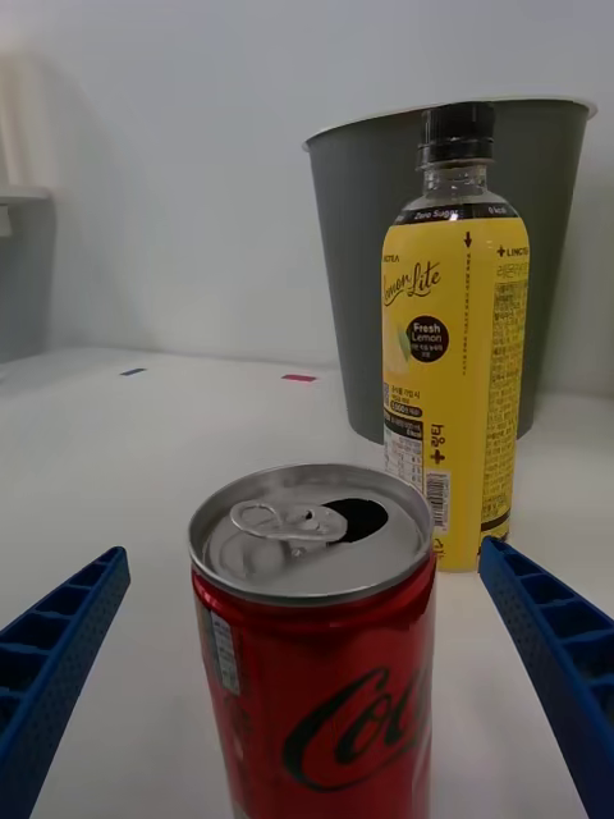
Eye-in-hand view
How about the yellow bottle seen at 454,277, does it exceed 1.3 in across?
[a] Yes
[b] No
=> [a]
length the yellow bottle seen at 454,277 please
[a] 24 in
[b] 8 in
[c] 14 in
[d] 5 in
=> [b]
